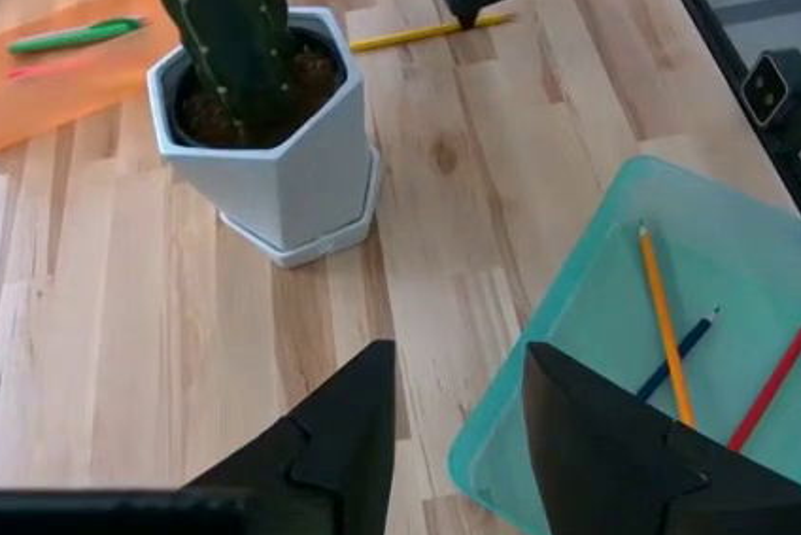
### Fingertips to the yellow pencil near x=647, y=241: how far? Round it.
15 in

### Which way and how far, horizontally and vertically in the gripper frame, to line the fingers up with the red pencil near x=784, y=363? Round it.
9 in right, then 6 in down

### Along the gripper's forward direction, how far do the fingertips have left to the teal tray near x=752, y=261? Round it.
12 in

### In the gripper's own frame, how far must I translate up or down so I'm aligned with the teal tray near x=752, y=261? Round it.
4 in down

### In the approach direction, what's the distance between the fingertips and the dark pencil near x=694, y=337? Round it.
11 in

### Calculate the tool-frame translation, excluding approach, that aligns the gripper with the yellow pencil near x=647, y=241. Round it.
6 in right, then 3 in down

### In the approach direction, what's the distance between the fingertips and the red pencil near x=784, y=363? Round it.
10 in

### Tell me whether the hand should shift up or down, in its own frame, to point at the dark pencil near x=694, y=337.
down

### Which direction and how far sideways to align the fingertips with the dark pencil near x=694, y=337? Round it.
7 in right

